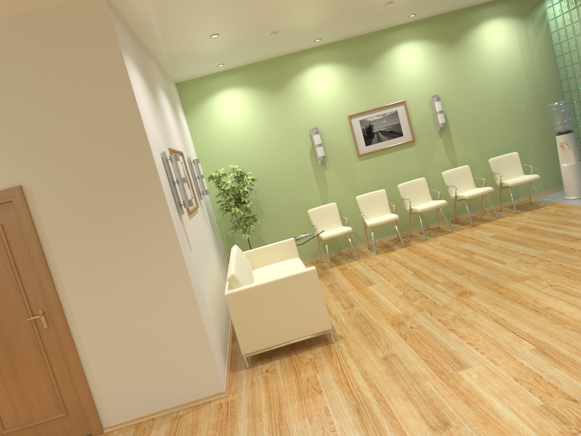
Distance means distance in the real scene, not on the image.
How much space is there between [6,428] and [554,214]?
23.0 feet

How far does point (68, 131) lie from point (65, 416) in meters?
2.32

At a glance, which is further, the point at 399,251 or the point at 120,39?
the point at 399,251

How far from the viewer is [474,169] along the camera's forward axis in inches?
334

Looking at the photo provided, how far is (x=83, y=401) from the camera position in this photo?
4103mm

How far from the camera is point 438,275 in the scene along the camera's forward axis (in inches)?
231

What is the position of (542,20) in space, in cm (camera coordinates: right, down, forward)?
(417, -328, 834)

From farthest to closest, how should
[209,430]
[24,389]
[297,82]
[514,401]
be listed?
[297,82]
[24,389]
[209,430]
[514,401]

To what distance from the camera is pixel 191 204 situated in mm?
4468

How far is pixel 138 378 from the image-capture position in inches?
163

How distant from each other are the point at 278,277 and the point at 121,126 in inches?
74.7

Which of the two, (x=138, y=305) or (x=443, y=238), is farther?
(x=443, y=238)

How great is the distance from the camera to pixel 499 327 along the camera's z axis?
411 cm

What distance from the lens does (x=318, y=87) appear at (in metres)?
8.10

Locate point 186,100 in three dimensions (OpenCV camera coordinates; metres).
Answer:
(-1.64, -1.85, 7.94)

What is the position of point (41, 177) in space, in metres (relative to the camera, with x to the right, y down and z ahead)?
(-1.94, -0.32, 3.92)

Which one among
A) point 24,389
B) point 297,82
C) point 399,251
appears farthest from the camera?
point 297,82

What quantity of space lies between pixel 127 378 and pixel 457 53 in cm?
706

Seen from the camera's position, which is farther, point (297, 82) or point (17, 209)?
point (297, 82)

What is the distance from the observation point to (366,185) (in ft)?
27.3

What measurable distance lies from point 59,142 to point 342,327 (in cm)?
308

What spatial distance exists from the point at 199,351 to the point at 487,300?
8.84 feet

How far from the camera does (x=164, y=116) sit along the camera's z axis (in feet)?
17.6
